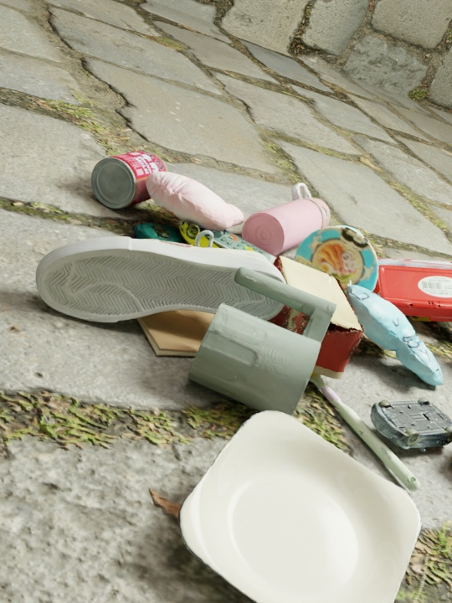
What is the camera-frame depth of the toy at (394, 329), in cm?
93.0
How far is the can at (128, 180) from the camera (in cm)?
101.0
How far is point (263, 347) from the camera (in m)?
0.687
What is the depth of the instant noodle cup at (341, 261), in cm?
104.6
